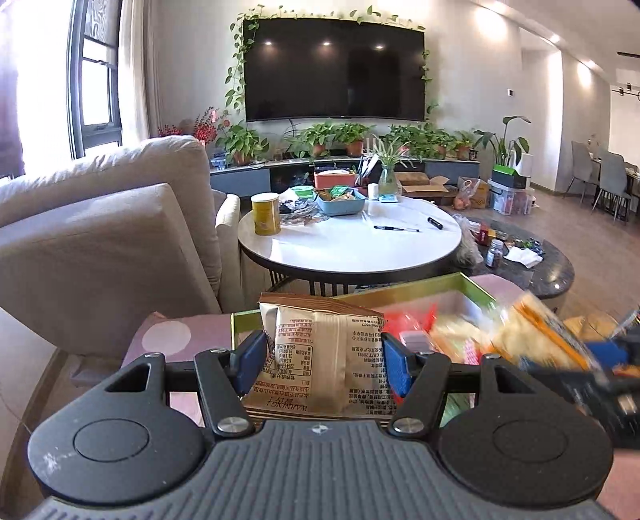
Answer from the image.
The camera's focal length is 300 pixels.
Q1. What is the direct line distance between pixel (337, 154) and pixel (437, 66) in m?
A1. 1.37 m

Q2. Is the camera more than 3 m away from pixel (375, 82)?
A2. No

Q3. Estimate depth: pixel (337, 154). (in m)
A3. 2.32 m

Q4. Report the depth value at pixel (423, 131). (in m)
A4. 2.34 m

